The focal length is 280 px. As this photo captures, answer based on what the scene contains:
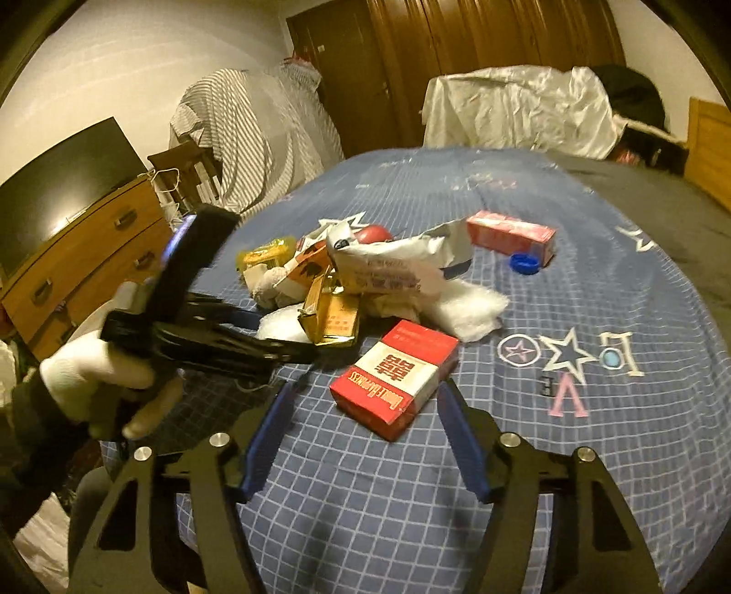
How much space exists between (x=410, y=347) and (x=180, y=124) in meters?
1.750

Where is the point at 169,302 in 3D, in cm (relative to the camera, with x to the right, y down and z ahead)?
(-10.8, -0.6, 12.8)

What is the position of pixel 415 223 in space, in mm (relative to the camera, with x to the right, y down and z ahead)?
(82, -149, 448)

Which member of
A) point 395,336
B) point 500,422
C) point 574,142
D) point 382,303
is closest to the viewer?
point 500,422

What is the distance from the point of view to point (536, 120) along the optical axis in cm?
93.5

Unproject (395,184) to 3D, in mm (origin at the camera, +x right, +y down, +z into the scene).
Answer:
(74, -320, 649)

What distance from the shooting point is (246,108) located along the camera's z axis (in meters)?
1.098

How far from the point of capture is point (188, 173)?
1.171 meters

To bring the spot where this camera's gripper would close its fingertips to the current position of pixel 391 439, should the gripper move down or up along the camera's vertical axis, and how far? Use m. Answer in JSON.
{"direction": "down", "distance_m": 0.043}

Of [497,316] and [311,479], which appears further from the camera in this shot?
[497,316]

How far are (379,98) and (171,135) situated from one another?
171.3 cm

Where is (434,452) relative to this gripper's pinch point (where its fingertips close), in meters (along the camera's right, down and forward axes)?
(0.041, 0.049, 0.024)

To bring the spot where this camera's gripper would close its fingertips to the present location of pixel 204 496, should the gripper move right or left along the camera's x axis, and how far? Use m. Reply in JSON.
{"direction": "left", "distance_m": 0.040}

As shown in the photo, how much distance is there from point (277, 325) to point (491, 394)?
7.55 inches

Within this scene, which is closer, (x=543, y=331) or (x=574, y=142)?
(x=543, y=331)

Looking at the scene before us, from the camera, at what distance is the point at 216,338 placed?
152 mm

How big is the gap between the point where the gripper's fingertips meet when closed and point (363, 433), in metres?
0.063

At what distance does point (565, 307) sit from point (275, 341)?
273 mm

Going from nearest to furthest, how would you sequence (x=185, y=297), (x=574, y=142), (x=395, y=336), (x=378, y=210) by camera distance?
(x=185, y=297)
(x=395, y=336)
(x=378, y=210)
(x=574, y=142)

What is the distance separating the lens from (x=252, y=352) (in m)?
0.165

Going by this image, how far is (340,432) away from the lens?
0.179 meters

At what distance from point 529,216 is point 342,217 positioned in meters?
0.347

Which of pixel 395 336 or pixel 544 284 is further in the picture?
pixel 544 284

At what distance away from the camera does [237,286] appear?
0.391m

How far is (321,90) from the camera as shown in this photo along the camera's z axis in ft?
6.225

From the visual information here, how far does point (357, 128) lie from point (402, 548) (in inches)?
105.82

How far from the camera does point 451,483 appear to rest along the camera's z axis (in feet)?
0.442
